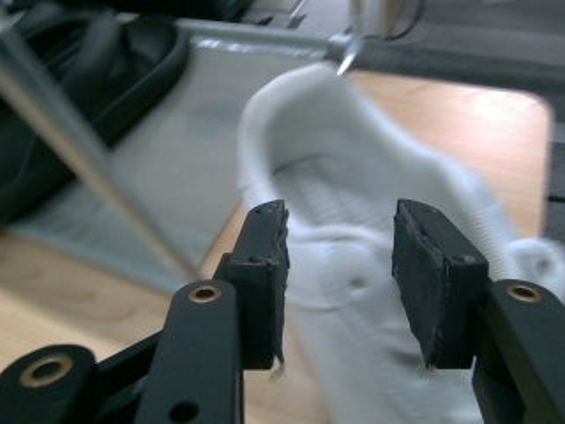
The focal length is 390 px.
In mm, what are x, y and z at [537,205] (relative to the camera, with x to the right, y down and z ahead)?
(158, -4, 226)

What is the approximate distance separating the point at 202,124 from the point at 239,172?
0.218ft

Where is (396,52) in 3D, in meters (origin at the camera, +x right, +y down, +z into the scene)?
(0.436, -0.611, 1.434)

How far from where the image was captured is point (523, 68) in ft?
4.138

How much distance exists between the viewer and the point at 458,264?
0.229 feet

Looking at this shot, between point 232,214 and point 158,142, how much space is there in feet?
0.343

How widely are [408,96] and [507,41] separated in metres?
1.390

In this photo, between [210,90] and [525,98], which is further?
[210,90]

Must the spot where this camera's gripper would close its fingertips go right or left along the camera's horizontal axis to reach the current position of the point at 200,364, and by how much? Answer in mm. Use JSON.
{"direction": "left", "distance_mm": 28}

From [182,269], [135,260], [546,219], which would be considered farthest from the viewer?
[546,219]

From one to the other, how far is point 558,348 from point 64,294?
0.908 feet

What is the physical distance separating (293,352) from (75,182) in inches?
8.60

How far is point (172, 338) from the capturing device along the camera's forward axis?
0.060 m

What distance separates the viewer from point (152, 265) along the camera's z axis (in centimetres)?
25.0

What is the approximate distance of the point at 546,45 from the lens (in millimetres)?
1302

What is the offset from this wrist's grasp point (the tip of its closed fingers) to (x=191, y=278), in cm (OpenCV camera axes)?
(-6.1, 2.6, 8.0)

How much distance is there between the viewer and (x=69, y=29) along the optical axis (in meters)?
0.358

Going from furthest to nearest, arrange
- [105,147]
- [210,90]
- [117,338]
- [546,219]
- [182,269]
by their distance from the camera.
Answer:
[546,219]
[210,90]
[105,147]
[117,338]
[182,269]

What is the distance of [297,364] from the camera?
20.3cm

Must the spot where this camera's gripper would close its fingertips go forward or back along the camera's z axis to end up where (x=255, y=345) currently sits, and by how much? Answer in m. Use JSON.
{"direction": "back", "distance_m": 0.035}

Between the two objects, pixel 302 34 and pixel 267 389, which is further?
pixel 302 34

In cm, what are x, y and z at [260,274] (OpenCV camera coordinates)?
(-0.4, 1.2, 7.4)

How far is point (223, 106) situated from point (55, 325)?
201 mm

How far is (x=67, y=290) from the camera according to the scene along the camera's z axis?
10.22 inches

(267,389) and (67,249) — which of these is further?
(67,249)

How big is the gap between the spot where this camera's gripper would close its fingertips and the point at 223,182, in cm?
18.1

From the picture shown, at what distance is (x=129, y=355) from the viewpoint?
6.8 centimetres
